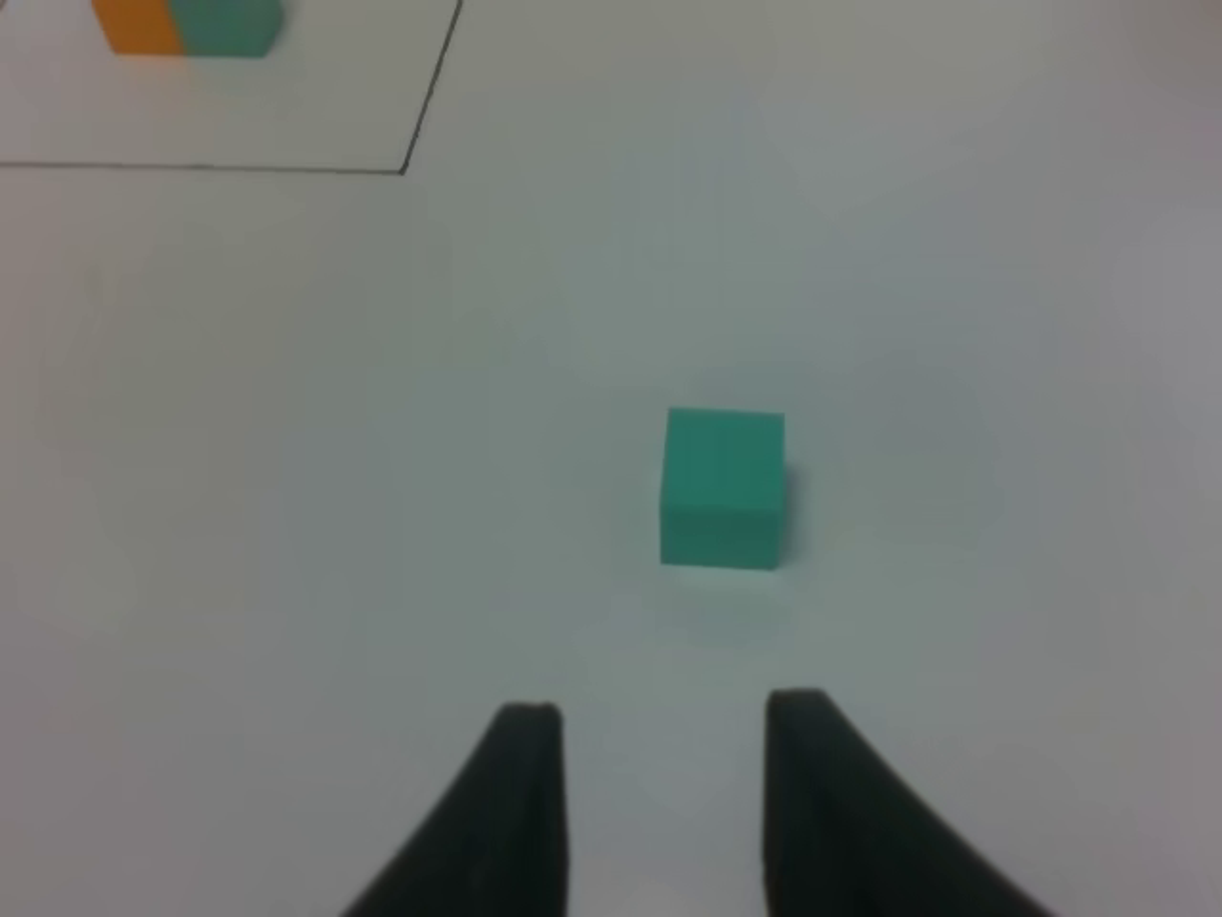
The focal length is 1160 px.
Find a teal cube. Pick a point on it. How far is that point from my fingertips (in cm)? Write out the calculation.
Where the fingertips would meet: at (638, 749), depth ≈ 12.0 cm
Teal cube: at (722, 469), depth ≈ 38.4 cm
Forward = object depth - fingertip depth = 38.4 - 12.0 = 26.4 cm
Right of the fingertips ≈ 3.3 cm
Down from the fingertips ≈ -2.7 cm
Distance = sqrt(forward^2 + right^2 + down^2) = sqrt(26.4^2 + 3.3^2 + (-2.7)^2) = 26.7 cm
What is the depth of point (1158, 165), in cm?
52.0
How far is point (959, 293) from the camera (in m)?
0.476
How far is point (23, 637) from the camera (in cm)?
39.4
